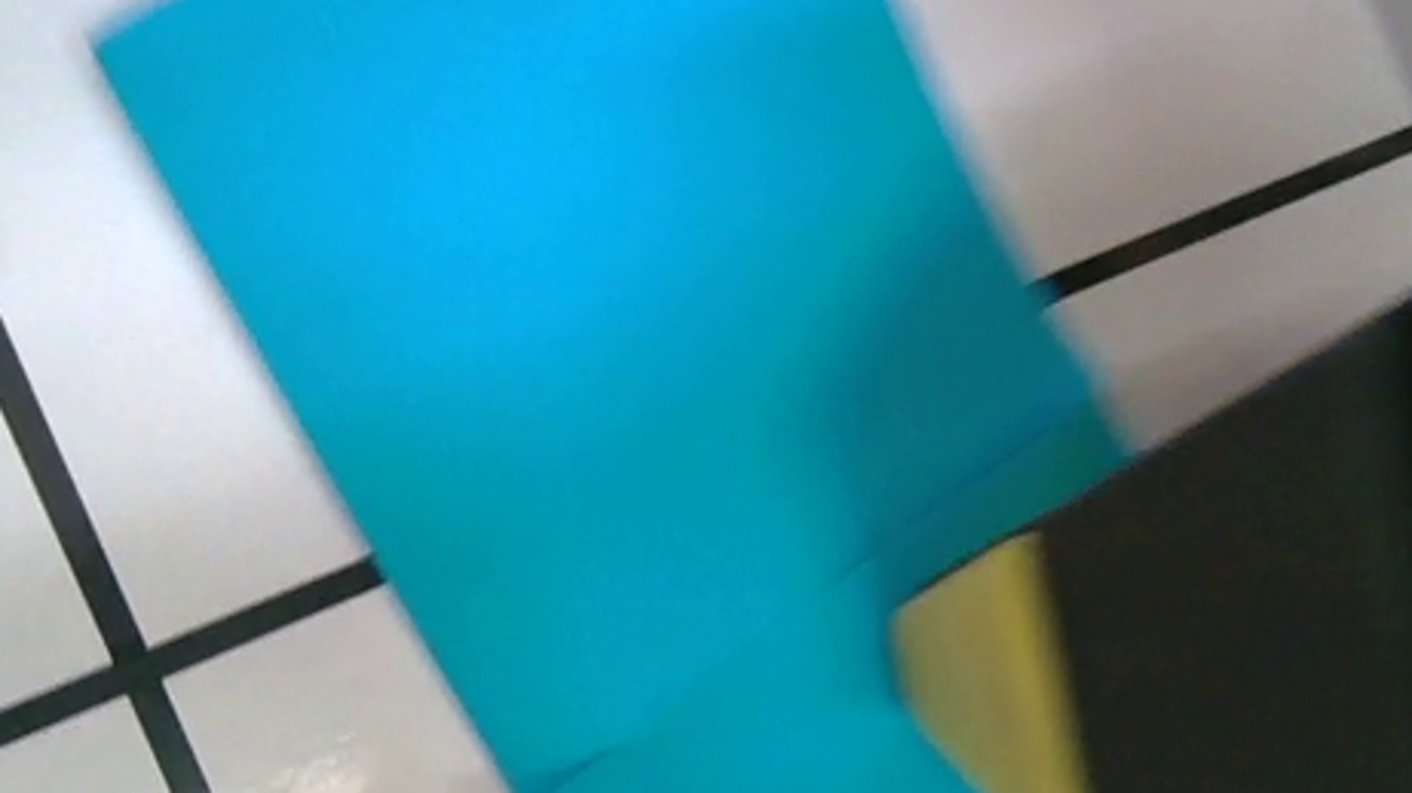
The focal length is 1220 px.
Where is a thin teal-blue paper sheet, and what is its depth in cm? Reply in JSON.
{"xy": [562, 166], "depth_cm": 15.1}
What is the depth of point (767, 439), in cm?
15.3
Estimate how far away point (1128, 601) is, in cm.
11.0
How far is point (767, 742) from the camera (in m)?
0.150
